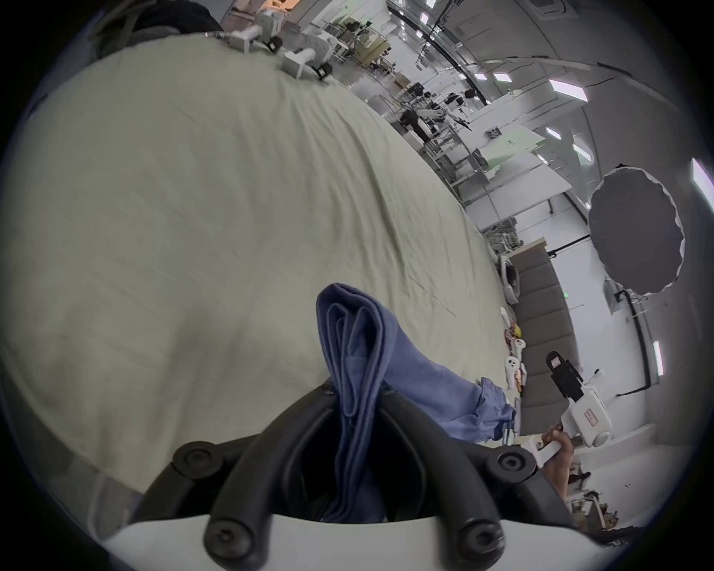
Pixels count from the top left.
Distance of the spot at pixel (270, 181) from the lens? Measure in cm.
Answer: 23 centimeters
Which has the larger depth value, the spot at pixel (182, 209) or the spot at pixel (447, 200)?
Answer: the spot at pixel (447, 200)
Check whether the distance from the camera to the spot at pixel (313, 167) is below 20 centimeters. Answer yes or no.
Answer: no
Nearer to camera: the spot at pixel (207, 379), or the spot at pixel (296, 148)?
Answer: the spot at pixel (207, 379)
